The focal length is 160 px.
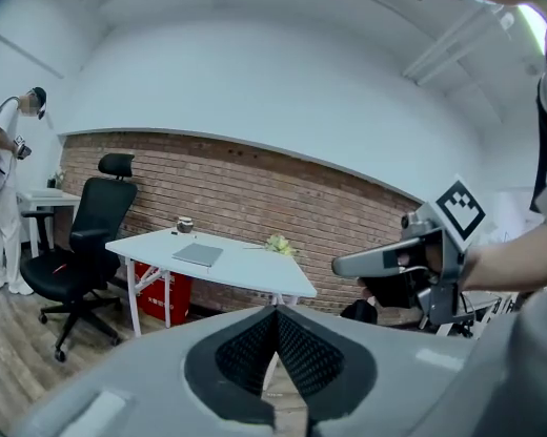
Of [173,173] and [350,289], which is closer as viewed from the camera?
[173,173]

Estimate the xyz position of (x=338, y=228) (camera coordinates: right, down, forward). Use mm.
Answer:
(525, 78, 1232)

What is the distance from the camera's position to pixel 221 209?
1164 millimetres

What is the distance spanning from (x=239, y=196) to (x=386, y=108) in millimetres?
1519

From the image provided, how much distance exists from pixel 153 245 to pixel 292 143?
40.20 inches

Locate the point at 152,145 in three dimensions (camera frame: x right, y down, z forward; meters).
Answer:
(-1.029, -0.633, 1.108)

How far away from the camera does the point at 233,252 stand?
76.9 centimetres

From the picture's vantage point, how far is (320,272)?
4.051ft

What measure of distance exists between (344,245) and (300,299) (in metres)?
0.595

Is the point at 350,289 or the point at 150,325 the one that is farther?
the point at 350,289

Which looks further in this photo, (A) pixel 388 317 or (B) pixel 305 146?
(A) pixel 388 317

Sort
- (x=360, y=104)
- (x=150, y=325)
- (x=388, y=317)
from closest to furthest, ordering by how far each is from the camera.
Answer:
(x=150, y=325) < (x=360, y=104) < (x=388, y=317)

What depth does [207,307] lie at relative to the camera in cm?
118.6

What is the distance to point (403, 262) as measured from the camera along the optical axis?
13.8cm

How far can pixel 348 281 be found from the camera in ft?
4.130

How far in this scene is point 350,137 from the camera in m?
1.078

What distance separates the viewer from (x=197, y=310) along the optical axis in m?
1.177

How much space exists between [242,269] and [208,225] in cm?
70.2

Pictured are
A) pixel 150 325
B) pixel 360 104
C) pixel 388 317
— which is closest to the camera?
pixel 150 325

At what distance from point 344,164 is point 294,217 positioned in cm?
55.0

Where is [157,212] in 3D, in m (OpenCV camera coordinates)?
(-0.937, -0.056, 1.127)

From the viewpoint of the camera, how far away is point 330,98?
1.061 m

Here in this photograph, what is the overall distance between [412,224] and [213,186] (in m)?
1.204
